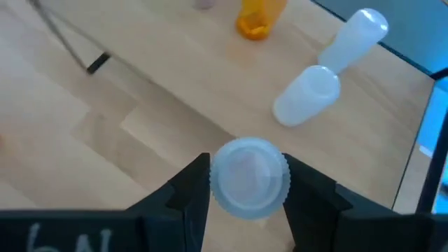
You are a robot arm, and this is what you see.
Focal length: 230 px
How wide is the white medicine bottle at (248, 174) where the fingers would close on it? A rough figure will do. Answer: Something like 0.03 meters.
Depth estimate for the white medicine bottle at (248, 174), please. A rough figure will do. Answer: Close to 0.09 meters.
